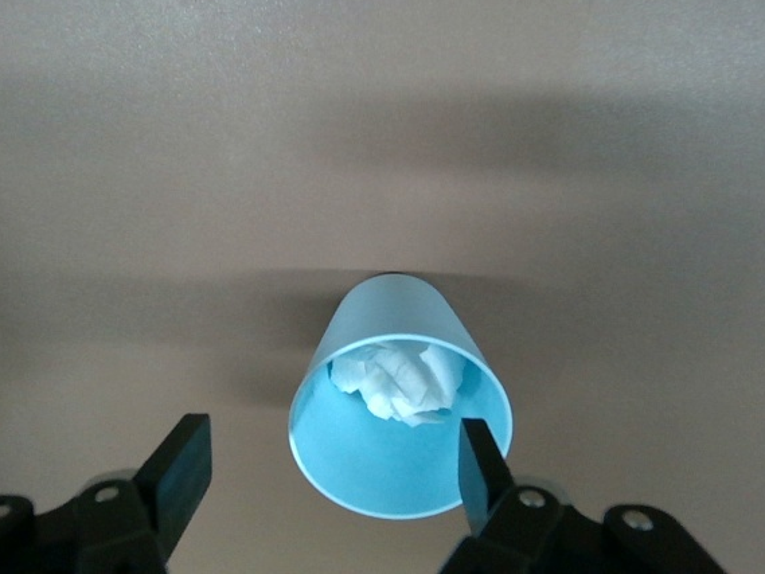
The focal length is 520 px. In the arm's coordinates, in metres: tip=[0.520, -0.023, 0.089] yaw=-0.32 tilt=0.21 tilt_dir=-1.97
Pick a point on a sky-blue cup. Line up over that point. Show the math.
Sky-blue cup: pixel (391, 469)
Going straight down, the gripper lands at: (344, 363)
Offset right in the image ≈ 0.019 m
Offset up in the image ≈ -0.036 m
Image right, in the arm's axes = (cos(yaw), sin(yaw)) = (cos(-0.32), sin(-0.32)) = (0.949, -0.315)
Image up, in the arm's axes = (-sin(yaw), cos(yaw)) = (0.315, 0.949)
Move = offset right * image right + offset up * image up = 0.019 * (0.949, -0.315) + (-0.036) * (0.315, 0.949) = (0.007, -0.040) m
New position = tip + move = (0.520, -0.023) + (0.007, -0.040) = (0.527, -0.063) m
Distance to move = sqrt(0.007^2 + (-0.040)^2) = 0.041 m
Lined up before the move (within 0.02 m)? 0.041 >= 0.02, so no
